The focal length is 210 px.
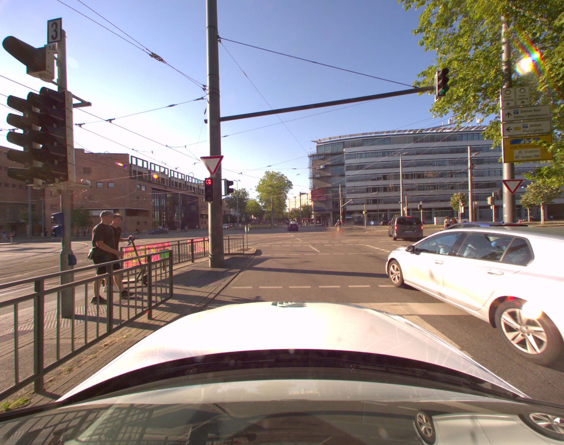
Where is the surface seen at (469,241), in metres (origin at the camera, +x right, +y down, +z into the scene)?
(2.75, 0.30, 3.17)

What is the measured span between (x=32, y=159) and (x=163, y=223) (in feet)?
226

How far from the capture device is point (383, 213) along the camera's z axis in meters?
59.7

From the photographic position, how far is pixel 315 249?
11821 millimetres

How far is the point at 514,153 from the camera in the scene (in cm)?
1003

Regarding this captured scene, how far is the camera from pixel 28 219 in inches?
1787

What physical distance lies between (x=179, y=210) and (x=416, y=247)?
66157 millimetres

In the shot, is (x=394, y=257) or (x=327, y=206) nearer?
(x=394, y=257)

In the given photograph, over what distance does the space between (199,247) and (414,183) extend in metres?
63.2

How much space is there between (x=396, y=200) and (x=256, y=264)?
196 feet

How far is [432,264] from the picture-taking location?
3.66 meters

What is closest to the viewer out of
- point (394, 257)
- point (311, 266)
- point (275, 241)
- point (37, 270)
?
point (394, 257)

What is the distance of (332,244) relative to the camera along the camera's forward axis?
46.4 ft

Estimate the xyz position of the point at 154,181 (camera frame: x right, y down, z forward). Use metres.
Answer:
(-38.88, -11.51, 62.21)

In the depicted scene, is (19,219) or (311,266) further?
(19,219)

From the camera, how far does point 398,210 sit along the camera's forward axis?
58948 millimetres

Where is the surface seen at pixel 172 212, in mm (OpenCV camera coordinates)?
(-35737, -2828, 66162)

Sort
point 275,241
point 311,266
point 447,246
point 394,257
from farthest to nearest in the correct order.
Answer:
point 275,241 → point 311,266 → point 394,257 → point 447,246

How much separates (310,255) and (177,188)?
74727 millimetres

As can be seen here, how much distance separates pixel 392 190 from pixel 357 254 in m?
56.2

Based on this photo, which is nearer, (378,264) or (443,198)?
(378,264)

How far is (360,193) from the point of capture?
59259mm

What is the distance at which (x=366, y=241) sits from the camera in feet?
51.8
